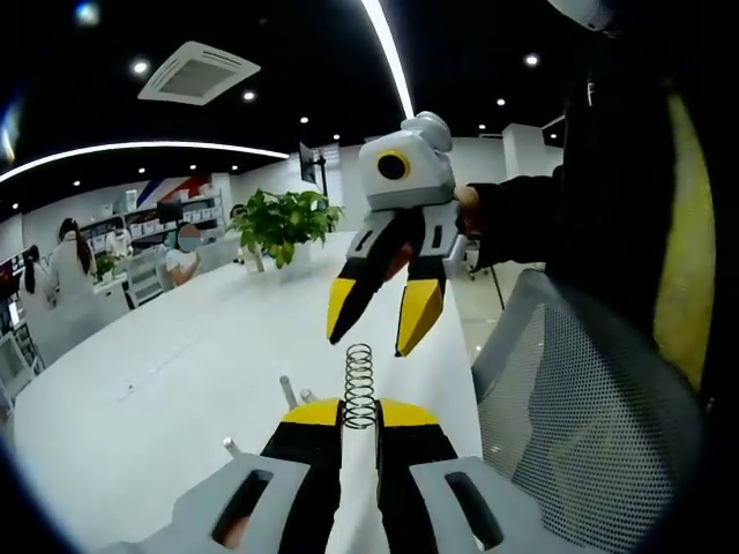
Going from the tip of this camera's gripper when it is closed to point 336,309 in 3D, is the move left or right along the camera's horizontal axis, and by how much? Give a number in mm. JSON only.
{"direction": "left", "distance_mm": 22}

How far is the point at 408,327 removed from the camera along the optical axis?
141mm

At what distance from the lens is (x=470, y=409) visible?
0.256m

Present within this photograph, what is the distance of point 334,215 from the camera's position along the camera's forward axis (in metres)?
0.873

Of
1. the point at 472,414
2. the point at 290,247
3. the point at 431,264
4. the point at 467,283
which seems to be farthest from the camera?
the point at 467,283

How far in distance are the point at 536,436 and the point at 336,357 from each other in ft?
1.062

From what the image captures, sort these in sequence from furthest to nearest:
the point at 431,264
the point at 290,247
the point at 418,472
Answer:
the point at 290,247 > the point at 431,264 > the point at 418,472

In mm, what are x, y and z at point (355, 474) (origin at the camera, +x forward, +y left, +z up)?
(192, 8, -190)

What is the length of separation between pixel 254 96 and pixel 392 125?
319.3cm

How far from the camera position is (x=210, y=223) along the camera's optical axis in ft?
17.454

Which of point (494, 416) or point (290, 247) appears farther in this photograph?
point (290, 247)

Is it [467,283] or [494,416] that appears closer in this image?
[494,416]

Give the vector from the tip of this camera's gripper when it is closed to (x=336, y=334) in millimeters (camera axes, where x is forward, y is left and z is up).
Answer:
(52, 22, 26)

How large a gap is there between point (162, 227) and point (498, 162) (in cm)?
744.4

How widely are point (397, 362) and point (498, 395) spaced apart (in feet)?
0.548

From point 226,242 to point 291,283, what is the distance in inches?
38.50

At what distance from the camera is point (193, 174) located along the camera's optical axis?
475.7 centimetres

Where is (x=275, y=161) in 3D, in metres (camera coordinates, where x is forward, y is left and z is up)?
(5.593, 2.350, 3.364)

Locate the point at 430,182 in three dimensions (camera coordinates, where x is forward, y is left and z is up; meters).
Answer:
(0.180, -0.054, 0.084)

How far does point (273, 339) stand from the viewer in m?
0.468

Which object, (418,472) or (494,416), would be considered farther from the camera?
(494,416)

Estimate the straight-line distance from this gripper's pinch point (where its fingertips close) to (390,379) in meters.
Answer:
0.234

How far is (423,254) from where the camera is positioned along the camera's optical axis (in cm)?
17.0

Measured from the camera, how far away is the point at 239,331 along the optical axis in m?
0.508

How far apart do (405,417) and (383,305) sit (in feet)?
1.635

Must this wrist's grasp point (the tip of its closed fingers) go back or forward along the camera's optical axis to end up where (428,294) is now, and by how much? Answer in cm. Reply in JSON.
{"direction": "forward", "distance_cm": 3.1}

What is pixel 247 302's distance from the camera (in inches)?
26.96
